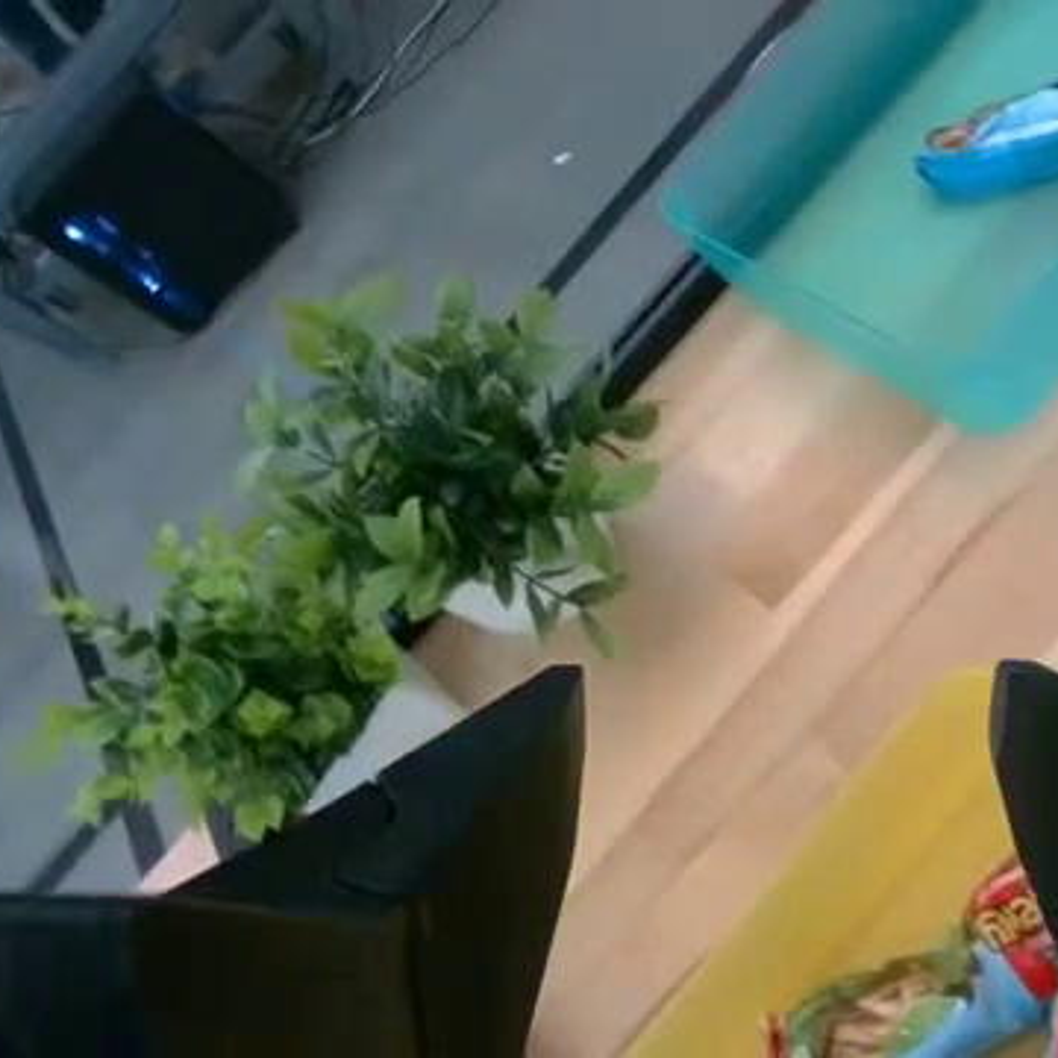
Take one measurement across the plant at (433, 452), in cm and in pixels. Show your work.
Real size ≈ 14.8 cm
Edge pixels: (251, 428), (653, 482)
Apparent size = √((653 - 251)² + (482 - 428)²) = 406 px
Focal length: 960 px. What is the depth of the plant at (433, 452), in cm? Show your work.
Depth = focal length × real size / apparent size = 960 × 14.8 / 406 = 35.0 cm
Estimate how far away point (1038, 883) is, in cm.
9.3
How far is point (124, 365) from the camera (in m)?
2.924
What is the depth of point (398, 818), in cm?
6.8
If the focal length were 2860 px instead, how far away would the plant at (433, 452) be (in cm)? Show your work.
Depth = focal length × real size / apparent size = 2860 × 14.8 / 406 = 104.3 cm
